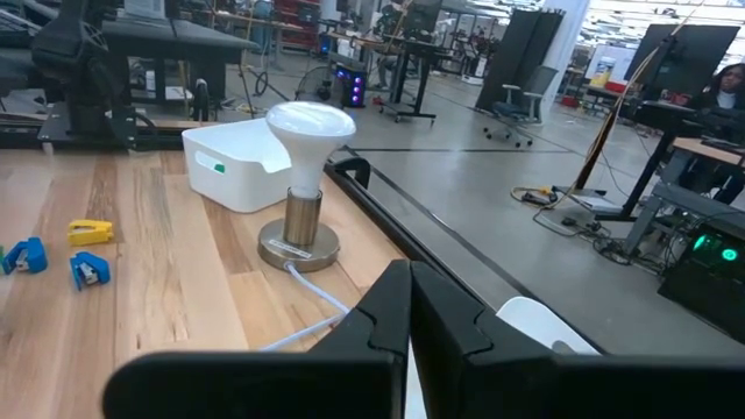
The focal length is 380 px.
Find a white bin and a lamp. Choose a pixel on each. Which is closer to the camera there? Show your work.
White bin: pixel (239, 164), depth ~ 48.2 cm
Lamp: pixel (314, 128), depth ~ 37.1 cm
Comparison: 37.1 < 48.2
Closer: lamp
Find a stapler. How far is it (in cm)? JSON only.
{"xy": [89, 232], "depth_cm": 39.9}
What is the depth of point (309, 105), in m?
0.406
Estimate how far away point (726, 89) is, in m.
2.328
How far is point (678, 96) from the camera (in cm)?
252.7
